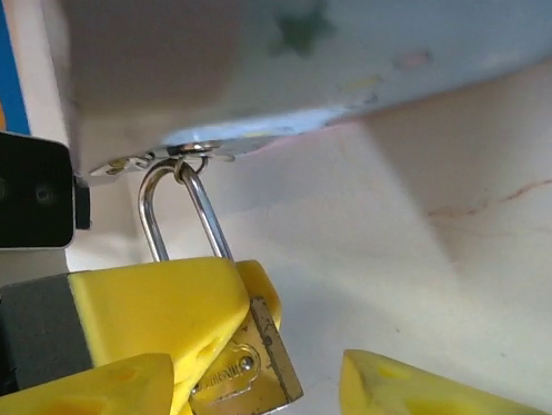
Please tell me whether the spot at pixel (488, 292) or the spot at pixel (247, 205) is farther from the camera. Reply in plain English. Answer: I'd go with the spot at pixel (247, 205).
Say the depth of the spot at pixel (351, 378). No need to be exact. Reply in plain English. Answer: 9 cm or so.
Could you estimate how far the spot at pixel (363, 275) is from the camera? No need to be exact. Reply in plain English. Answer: 13 cm or so.
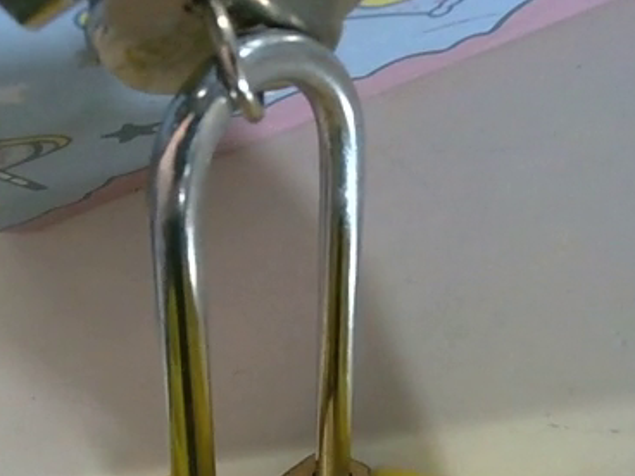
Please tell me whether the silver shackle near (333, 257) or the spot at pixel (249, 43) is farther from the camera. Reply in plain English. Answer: I'd go with the silver shackle near (333, 257).
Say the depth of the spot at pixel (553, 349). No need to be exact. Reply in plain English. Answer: 8 cm or so.
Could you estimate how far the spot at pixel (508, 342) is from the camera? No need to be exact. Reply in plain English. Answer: 9 cm or so.
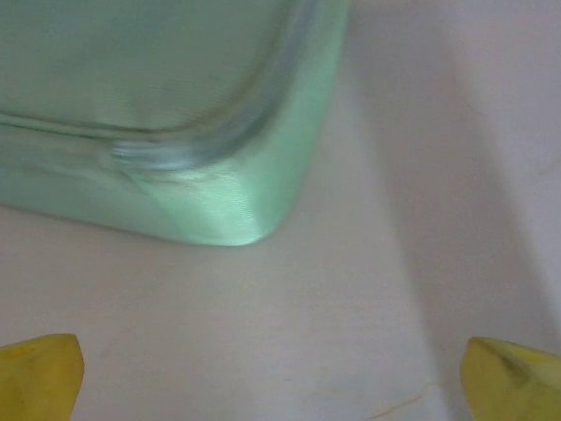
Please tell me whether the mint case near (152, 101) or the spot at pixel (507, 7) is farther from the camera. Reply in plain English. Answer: I'd go with the spot at pixel (507, 7).
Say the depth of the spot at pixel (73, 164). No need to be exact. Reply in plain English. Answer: 14 cm or so.
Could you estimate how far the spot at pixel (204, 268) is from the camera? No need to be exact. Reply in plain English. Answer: 20 cm or so.
